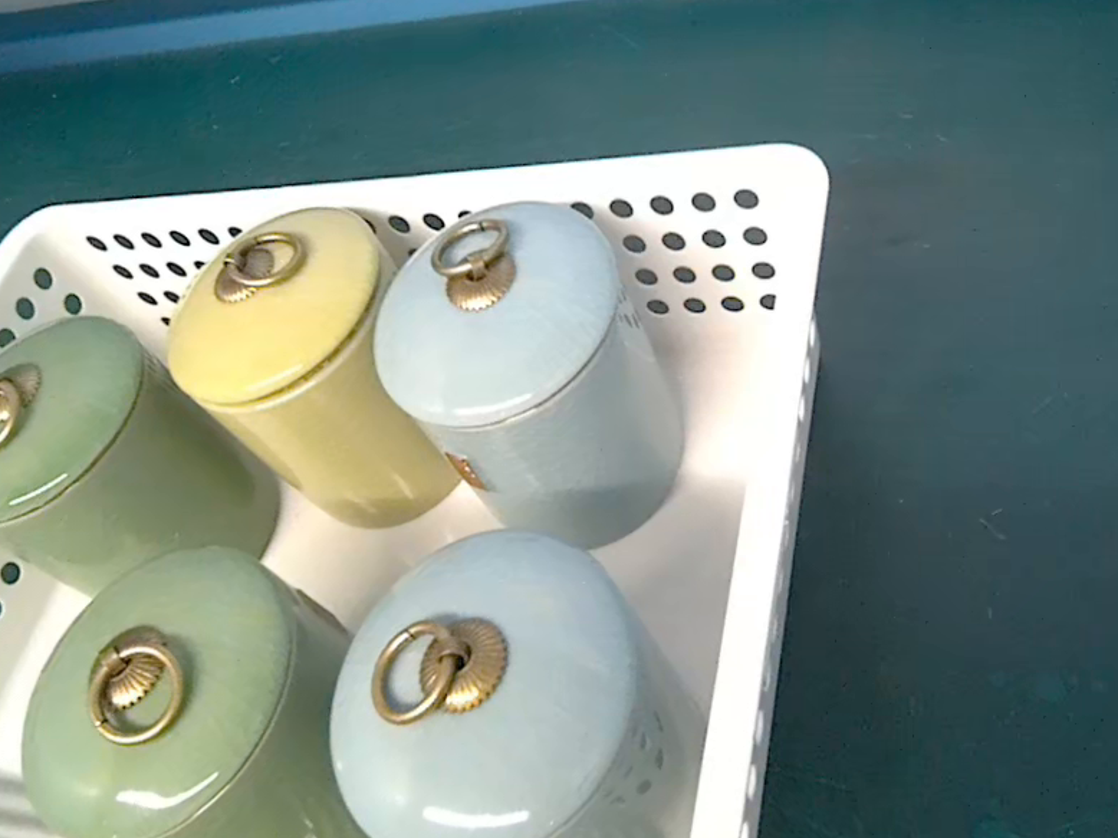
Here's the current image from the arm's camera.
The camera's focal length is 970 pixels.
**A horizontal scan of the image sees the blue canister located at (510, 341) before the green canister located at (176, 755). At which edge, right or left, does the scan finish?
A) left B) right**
A

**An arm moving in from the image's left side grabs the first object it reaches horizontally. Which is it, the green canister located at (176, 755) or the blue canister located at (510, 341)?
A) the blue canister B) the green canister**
B

